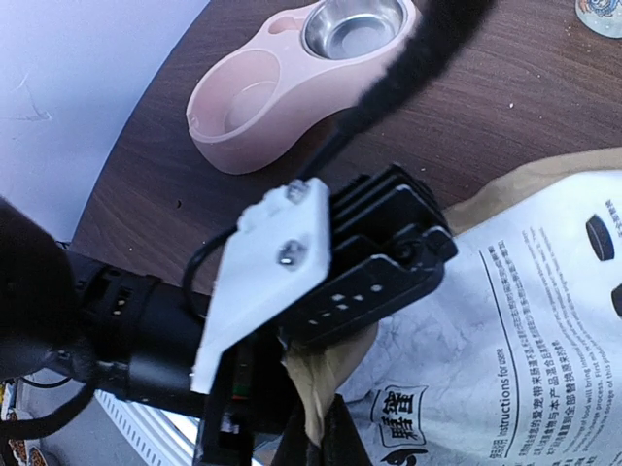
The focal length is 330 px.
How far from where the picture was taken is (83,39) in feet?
1.383

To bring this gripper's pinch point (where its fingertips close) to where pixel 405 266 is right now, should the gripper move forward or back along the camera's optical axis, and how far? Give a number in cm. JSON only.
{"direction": "back", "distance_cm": 2.2}

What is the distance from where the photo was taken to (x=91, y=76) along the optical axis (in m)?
0.467

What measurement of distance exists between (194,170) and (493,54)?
0.378 meters

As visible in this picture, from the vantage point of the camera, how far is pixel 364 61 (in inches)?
10.97

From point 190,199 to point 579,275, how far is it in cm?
39.9

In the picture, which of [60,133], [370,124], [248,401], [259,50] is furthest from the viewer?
[60,133]

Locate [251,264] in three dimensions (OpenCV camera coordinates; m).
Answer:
(-0.018, 0.009, 0.090)

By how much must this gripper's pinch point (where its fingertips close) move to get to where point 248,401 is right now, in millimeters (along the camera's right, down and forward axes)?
(-24, 3, 8)

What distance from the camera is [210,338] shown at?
87 mm

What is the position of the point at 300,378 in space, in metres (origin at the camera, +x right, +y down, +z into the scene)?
(-0.004, 0.044, 0.091)

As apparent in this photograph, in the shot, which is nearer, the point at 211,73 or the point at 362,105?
the point at 362,105

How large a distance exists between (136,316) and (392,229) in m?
0.099

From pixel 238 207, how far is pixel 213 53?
299mm

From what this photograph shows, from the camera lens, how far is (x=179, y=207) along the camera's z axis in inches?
15.40

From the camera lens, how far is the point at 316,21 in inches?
12.95

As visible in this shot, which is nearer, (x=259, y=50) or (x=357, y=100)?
(x=357, y=100)

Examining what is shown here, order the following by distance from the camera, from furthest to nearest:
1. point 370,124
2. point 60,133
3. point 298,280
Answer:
point 60,133
point 370,124
point 298,280

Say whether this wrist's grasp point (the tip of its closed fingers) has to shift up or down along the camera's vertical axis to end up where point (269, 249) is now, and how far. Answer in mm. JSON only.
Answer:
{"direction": "up", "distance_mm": 49}

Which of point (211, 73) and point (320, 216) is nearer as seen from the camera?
point (320, 216)

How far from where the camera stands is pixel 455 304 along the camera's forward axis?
0.184 metres

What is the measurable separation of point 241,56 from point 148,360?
1.191ft

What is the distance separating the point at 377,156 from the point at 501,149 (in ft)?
0.381

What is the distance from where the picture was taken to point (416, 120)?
29.6 centimetres

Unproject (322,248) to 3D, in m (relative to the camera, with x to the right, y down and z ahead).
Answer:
(0.001, 0.004, 0.075)

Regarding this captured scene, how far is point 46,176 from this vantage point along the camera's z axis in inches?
18.11

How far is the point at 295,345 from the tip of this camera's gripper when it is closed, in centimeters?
2.1
